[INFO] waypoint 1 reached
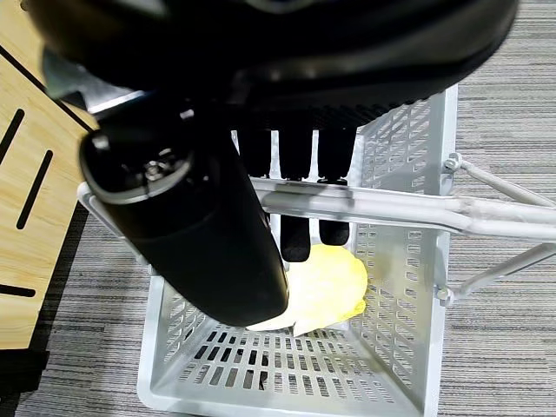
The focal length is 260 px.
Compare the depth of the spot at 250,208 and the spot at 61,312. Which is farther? the spot at 61,312
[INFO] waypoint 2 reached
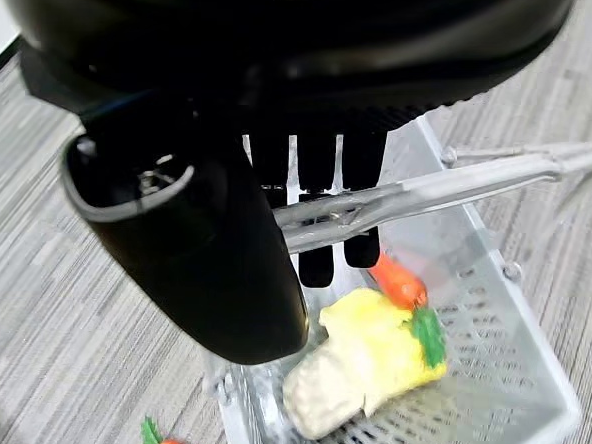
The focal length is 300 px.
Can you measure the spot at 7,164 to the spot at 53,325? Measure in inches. 29.3 inches
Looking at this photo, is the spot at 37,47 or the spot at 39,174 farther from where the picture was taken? the spot at 39,174
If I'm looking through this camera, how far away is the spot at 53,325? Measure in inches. 29.2 inches
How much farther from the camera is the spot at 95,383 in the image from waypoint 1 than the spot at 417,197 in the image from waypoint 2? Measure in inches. 18.9 inches
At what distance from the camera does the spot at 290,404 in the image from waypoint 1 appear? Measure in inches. 9.4 inches
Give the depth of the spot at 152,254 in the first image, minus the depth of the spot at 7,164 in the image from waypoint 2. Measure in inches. -40.7 inches
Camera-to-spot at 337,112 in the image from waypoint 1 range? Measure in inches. 2.5 inches
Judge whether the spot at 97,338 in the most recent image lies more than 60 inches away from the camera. no
